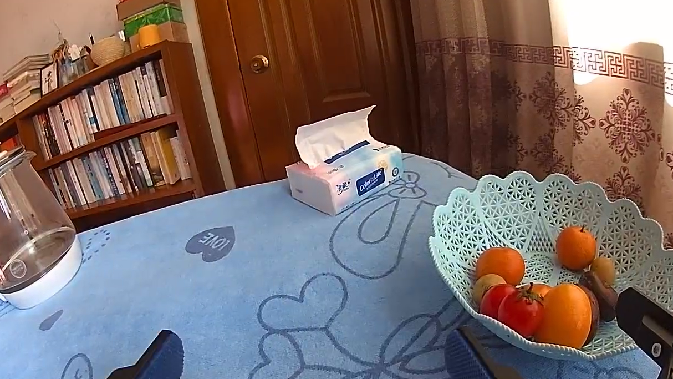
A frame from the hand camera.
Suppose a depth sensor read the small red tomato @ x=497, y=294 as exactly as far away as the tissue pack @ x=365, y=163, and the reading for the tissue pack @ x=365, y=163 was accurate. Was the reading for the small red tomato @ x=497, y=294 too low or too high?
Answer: too high
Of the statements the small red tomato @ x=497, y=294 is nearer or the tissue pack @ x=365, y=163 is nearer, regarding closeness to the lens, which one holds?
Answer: the small red tomato is nearer
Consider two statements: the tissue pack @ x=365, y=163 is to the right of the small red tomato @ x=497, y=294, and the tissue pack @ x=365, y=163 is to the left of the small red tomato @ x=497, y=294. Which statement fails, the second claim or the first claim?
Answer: the first claim
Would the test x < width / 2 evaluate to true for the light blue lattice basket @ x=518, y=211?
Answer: no
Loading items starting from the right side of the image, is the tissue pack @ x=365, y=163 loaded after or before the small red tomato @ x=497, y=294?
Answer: after
